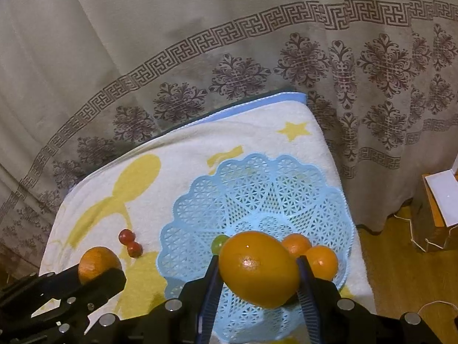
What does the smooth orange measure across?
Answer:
1.7 inches
